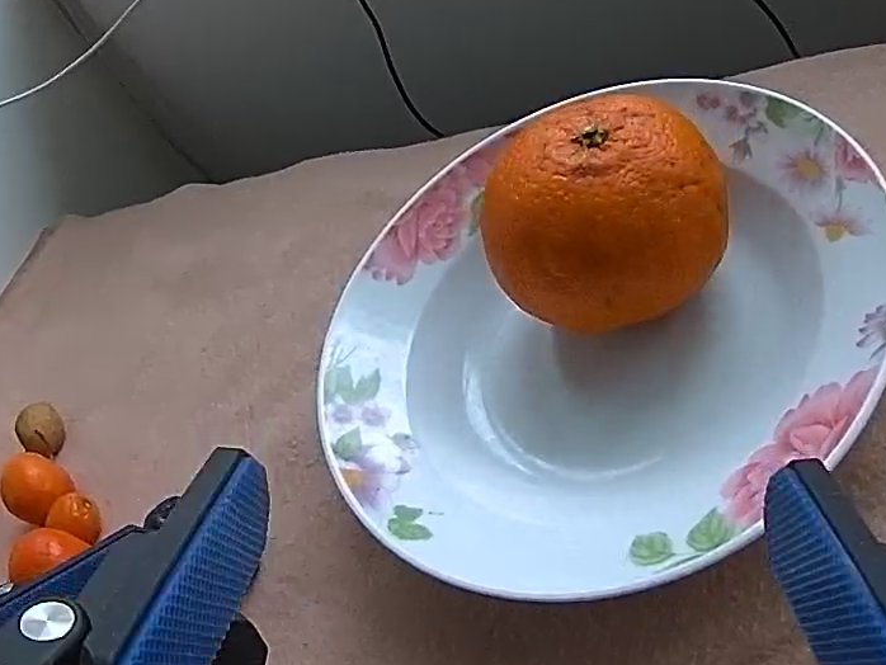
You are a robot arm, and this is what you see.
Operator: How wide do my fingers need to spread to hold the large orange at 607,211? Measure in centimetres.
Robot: 7.1 centimetres
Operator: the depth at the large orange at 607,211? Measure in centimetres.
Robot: 20.5 centimetres
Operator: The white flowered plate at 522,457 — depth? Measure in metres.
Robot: 0.224 metres
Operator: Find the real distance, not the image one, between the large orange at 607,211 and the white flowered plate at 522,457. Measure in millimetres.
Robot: 77 millimetres
